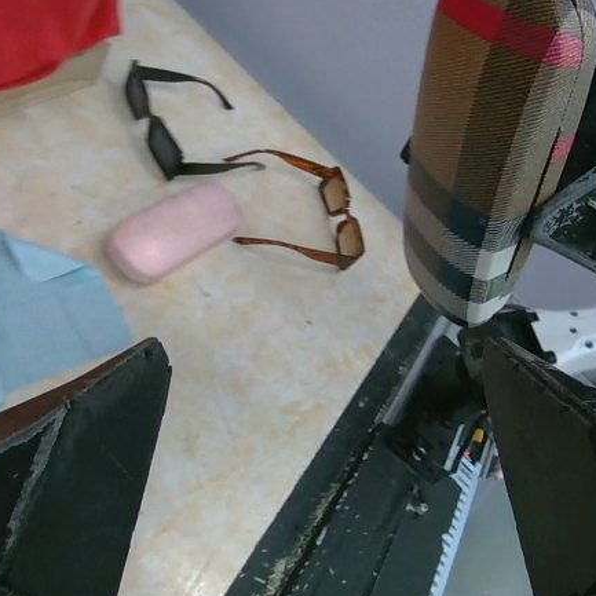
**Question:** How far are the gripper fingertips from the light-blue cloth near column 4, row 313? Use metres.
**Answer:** 0.355 metres in a straight line.

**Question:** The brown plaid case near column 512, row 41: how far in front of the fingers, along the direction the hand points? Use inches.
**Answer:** 3.2 inches along the approach axis.

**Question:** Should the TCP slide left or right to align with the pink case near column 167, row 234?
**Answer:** Left, I think.

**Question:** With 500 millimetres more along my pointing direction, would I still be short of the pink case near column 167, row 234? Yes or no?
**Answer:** no

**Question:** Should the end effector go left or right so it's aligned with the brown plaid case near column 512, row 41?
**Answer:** My answer: right.

